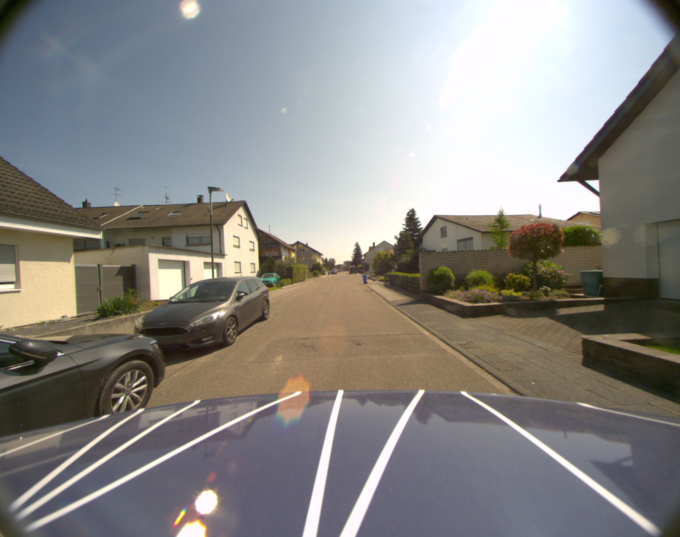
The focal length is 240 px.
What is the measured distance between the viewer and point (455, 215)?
95.8 feet

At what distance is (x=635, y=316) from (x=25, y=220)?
52.2ft

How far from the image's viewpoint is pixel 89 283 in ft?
28.7

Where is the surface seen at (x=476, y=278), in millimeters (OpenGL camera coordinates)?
(5274, -289, -9308)

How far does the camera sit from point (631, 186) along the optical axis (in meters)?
6.88

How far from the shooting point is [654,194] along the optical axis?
638cm

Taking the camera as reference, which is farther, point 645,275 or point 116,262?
point 116,262

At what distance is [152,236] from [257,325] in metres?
24.5

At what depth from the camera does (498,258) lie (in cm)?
1066

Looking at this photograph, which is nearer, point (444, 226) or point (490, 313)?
point (490, 313)

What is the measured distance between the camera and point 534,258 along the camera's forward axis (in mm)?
7870

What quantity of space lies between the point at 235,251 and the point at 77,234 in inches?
732

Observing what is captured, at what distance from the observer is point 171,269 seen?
12.5 metres

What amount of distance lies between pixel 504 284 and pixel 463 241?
17103mm

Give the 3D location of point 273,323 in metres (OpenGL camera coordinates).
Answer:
(-2.26, -1.72, -7.92)

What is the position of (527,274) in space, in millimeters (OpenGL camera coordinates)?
(7882, -128, -10083)

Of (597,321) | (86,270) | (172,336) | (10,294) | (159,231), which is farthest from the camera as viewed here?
(159,231)

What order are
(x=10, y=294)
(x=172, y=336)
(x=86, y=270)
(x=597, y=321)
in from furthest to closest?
(x=86, y=270), (x=10, y=294), (x=597, y=321), (x=172, y=336)

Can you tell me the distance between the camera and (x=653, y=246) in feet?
21.8

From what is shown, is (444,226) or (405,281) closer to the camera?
(405,281)

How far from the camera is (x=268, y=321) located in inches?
320

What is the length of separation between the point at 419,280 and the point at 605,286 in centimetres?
588

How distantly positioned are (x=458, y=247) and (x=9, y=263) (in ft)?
94.7
